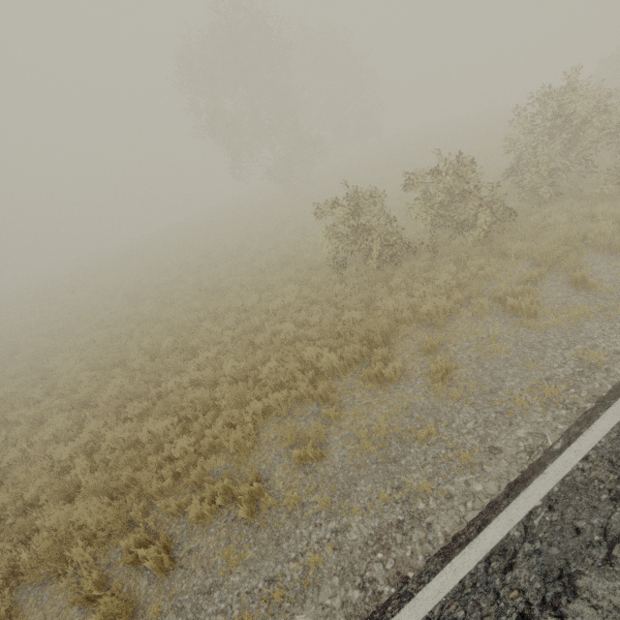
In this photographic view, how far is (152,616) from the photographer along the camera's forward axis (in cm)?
395

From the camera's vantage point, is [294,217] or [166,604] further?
[294,217]

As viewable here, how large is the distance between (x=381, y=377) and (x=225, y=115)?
28005mm

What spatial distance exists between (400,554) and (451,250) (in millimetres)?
8389

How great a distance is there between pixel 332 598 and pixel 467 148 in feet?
79.1

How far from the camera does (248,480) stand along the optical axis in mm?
5215

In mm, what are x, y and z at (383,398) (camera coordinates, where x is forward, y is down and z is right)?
(5754, 1645, 1358)

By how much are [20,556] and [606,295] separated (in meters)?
11.6

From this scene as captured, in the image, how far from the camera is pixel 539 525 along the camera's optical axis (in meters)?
3.37

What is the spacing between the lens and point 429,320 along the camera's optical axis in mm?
7000

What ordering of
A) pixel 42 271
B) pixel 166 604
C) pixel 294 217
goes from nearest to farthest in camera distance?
pixel 166 604 → pixel 294 217 → pixel 42 271

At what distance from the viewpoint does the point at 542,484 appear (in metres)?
3.69

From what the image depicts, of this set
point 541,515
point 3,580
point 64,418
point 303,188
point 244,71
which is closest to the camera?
point 541,515

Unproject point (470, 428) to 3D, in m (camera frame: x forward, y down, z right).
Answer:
(4.72, 1.81, 2.44)

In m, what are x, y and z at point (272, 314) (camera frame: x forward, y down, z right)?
(10.07, 0.14, -1.21)

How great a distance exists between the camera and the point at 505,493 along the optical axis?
150 inches

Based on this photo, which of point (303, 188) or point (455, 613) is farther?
point (303, 188)

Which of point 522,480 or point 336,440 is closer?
point 522,480

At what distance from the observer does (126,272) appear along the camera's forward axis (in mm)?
23703

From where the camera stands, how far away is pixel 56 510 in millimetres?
5734

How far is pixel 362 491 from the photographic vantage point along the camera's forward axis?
4457 millimetres

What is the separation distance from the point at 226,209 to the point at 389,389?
33.7m

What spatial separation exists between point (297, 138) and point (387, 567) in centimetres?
2855
